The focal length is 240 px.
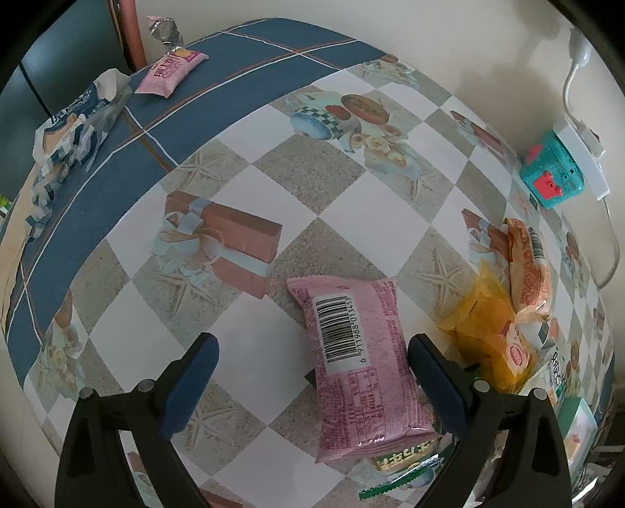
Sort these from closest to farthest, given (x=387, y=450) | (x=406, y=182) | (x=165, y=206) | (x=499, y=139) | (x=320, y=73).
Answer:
(x=387, y=450)
(x=165, y=206)
(x=406, y=182)
(x=320, y=73)
(x=499, y=139)

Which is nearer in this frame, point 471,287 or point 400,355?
point 400,355

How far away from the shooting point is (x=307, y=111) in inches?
7.31

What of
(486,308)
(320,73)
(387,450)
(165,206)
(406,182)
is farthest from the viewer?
(320,73)

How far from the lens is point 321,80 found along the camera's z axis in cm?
20.4

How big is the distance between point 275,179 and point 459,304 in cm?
16.4

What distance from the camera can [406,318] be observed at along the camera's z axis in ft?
0.480

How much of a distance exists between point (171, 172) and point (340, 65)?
24.3 centimetres

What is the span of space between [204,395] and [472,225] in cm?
24.1

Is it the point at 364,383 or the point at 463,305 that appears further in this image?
the point at 463,305

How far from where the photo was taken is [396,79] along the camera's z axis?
0.226 m

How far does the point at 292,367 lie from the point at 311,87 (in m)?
0.256

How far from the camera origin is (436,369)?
0.254 feet

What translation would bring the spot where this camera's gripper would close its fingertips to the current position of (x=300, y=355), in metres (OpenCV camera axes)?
(-0.006, 0.015, 0.003)

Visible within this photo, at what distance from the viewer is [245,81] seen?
0.194 metres

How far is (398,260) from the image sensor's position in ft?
0.512

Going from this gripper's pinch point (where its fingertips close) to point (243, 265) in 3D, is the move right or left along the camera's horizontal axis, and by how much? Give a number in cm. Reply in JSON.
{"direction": "left", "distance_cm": 4.1}

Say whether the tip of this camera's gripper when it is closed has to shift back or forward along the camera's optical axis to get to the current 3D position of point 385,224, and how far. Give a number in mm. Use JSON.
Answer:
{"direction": "forward", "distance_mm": 32}

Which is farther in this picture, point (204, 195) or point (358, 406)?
point (204, 195)

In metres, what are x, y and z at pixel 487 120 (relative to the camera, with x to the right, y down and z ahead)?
(0.268, -0.226, 0.237)

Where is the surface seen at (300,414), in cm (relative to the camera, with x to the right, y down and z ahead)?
(-0.6, 8.6, 12.3)

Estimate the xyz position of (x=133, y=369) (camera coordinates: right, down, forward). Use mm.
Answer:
(-116, 66, 115)

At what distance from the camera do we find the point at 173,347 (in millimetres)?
124

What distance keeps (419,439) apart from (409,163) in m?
0.202

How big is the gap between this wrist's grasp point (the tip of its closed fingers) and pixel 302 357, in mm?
18

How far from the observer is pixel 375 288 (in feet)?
0.403
